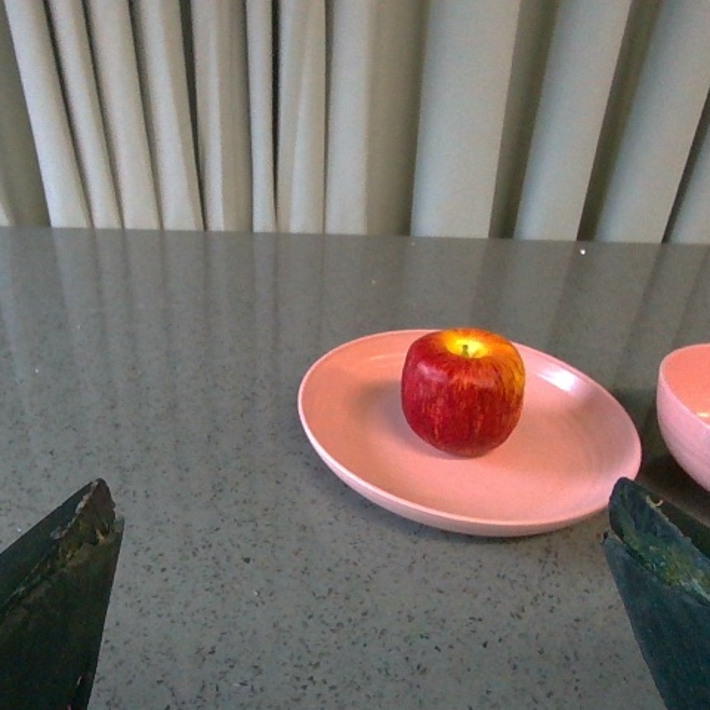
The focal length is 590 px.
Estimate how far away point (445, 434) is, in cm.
32.4
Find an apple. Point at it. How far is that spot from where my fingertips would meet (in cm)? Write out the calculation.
Where the fingertips would meet: at (350, 487), depth ≈ 10.2 cm
Apple: at (462, 391), depth ≈ 31.0 cm
Forward = object depth - fingertip depth = 31.0 - 10.2 = 20.8 cm
Right of the fingertips ≈ 7.7 cm
Down from the fingertips ≈ -0.7 cm
Distance = sqrt(forward^2 + right^2 + down^2) = sqrt(20.8^2 + 7.7^2 + (-0.7)^2) = 22.2 cm
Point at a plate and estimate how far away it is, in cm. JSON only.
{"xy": [373, 429], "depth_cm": 36.8}
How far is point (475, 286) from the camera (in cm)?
60.3
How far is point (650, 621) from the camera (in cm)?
8.6
